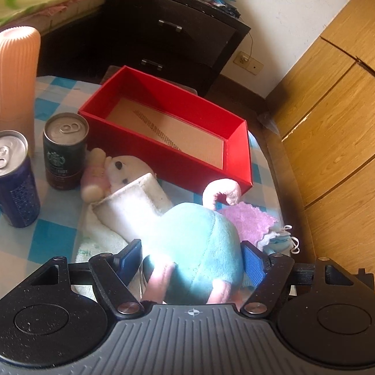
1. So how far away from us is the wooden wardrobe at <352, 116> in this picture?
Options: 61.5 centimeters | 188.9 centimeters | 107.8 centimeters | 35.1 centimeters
61.5 centimeters
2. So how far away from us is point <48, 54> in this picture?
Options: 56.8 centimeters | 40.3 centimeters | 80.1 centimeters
40.3 centimeters
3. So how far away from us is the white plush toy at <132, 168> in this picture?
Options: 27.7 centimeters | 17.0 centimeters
27.7 centimeters
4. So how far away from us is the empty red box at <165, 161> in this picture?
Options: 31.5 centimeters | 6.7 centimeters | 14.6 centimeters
31.5 centimeters
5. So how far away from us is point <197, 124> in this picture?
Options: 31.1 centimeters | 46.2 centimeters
46.2 centimeters
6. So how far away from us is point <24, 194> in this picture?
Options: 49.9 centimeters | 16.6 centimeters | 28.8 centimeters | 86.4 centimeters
16.6 centimeters
